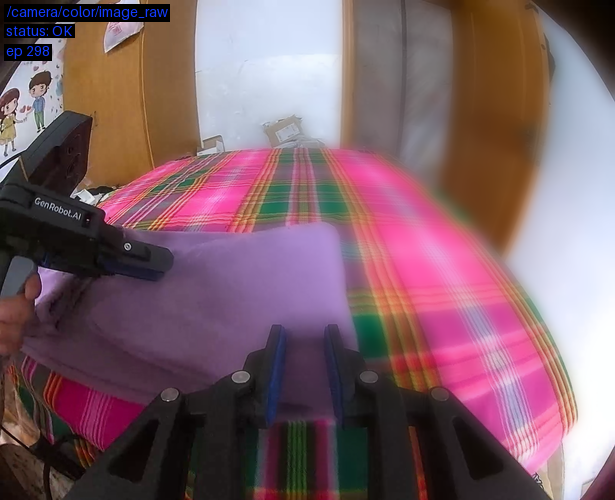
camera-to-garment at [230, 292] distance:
162 mm.
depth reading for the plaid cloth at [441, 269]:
196 mm.
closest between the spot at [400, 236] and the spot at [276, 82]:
The spot at [400, 236].
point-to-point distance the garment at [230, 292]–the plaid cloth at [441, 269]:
184 mm.
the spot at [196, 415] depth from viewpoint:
60 mm.
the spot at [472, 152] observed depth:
1030 mm.
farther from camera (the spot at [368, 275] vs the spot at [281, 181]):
The spot at [281, 181].
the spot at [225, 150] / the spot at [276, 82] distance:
569 mm.
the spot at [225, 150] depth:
1381 mm.
